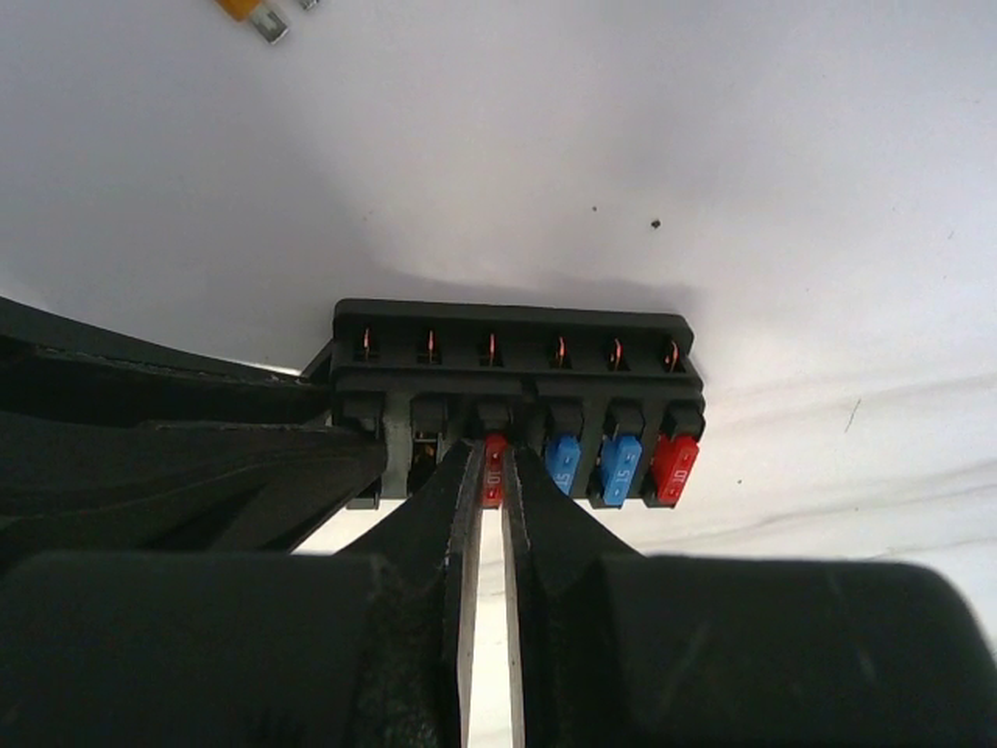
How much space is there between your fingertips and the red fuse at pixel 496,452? 0.6 centimeters
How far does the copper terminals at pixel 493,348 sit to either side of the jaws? right 0.3 centimeters
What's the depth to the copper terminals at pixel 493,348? 15.3 centimeters
